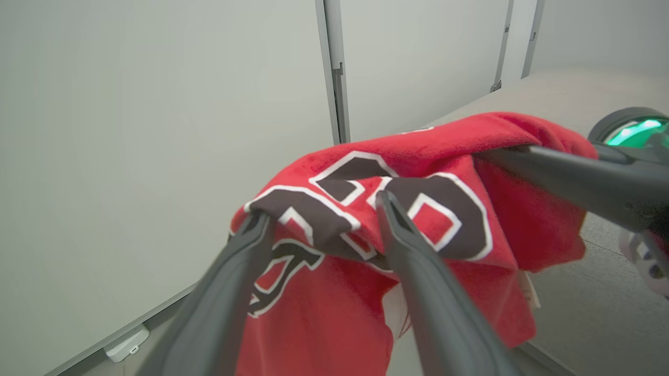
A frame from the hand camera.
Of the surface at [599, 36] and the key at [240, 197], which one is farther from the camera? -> key not visible
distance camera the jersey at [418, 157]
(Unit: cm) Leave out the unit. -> 10.9
